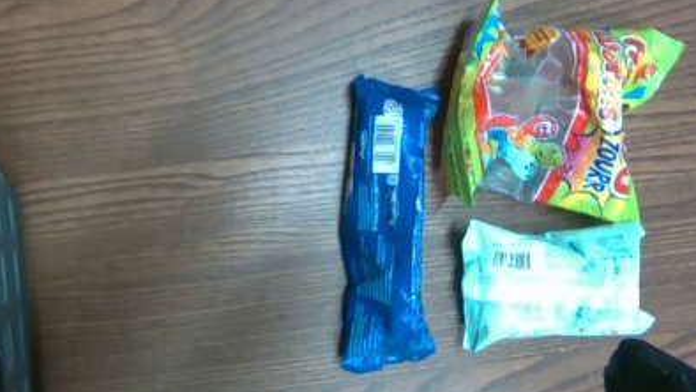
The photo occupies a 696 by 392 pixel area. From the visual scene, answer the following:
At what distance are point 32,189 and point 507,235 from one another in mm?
309

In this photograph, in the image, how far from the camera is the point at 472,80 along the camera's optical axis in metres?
0.37

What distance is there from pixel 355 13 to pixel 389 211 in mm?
141

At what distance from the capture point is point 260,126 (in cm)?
38.2

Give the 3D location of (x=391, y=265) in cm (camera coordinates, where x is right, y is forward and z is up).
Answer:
(2.5, 35.5, -4.2)

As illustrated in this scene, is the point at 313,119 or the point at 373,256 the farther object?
the point at 313,119

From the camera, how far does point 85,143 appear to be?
0.36 metres

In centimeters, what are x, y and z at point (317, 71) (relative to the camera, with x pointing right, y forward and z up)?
(-2.2, 38.8, 8.5)

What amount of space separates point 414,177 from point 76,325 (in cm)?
23.7

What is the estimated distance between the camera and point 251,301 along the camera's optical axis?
1.247 ft

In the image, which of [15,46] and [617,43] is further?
[617,43]

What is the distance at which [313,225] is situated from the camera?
1.268 feet

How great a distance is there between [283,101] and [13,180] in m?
0.19

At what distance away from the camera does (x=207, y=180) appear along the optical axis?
0.38 meters

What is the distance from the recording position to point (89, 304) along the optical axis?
364mm

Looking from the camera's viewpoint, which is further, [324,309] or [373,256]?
[324,309]

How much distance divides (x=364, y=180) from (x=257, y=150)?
76mm

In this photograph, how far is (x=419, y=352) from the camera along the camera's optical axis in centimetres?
37.2

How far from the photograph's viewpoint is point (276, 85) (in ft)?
1.26

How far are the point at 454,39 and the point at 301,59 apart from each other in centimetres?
10.8

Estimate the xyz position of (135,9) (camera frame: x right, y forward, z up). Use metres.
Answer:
(-0.144, 0.370, 0.126)
